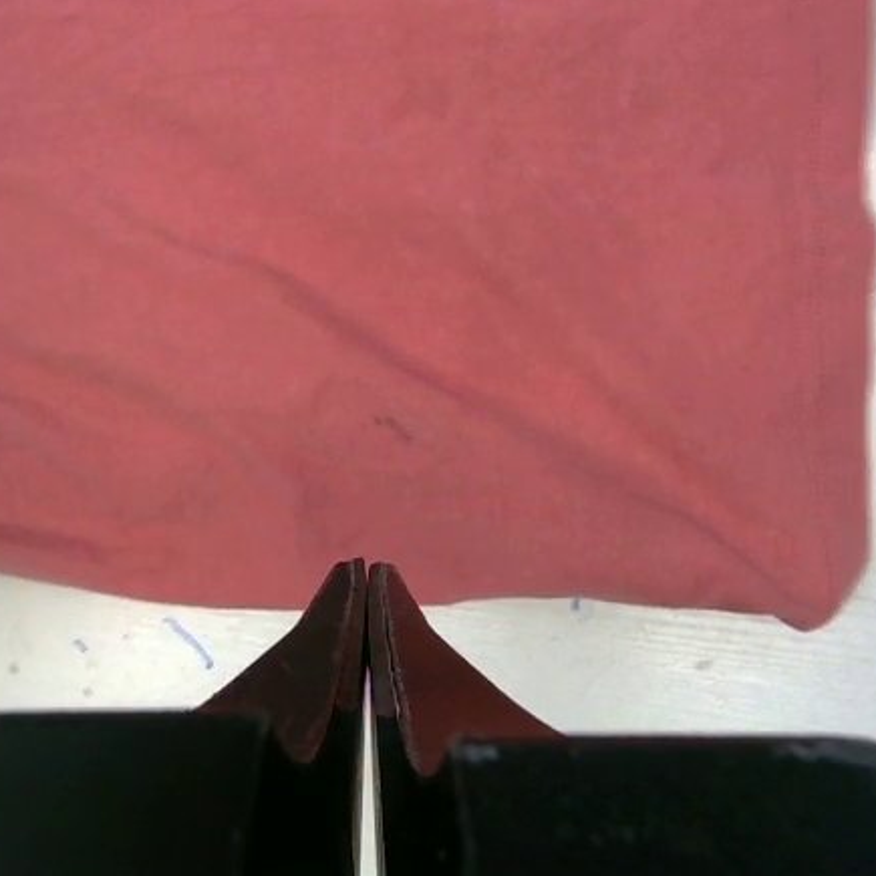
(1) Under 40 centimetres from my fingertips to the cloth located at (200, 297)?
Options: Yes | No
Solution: Yes
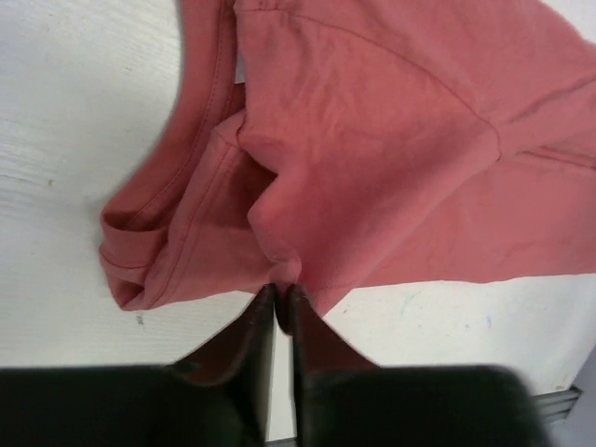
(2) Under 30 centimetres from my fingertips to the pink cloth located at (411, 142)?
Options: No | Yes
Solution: Yes
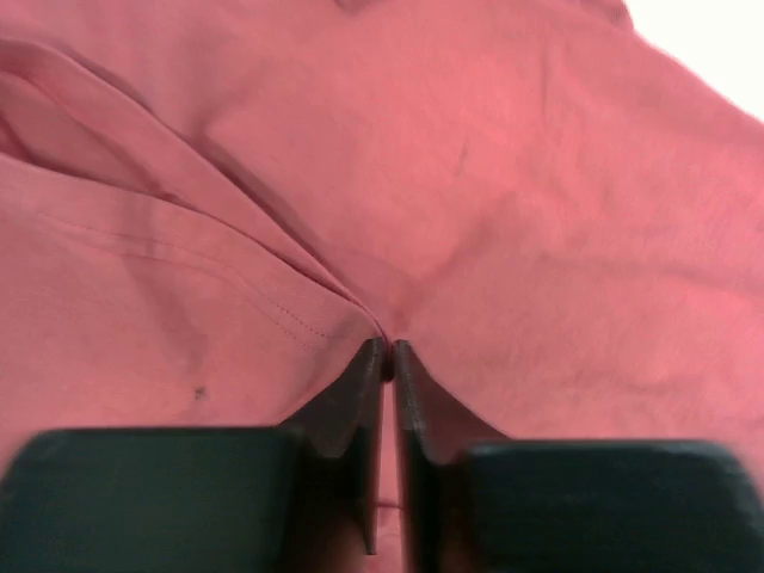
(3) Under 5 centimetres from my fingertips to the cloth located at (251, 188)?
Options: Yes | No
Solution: No
